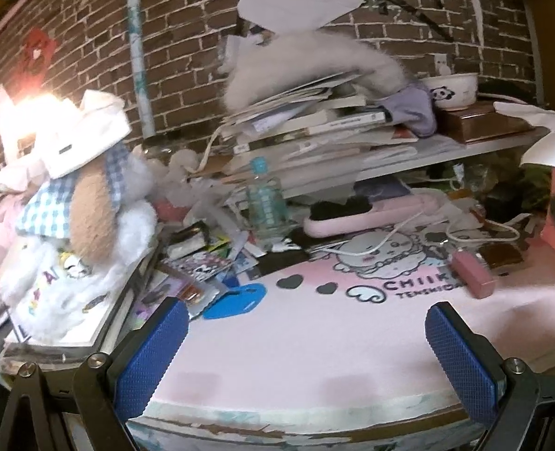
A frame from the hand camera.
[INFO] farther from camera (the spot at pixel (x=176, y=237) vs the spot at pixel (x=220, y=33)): spot at pixel (x=220, y=33)
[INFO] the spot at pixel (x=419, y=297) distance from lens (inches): 9.4
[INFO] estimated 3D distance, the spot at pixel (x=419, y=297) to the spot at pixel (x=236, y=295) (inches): 7.3
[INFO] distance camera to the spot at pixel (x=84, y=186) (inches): 8.8
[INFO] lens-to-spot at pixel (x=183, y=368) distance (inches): 8.4
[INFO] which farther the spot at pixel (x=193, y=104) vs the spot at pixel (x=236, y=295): spot at pixel (x=193, y=104)
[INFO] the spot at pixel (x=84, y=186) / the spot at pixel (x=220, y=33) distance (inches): 24.6
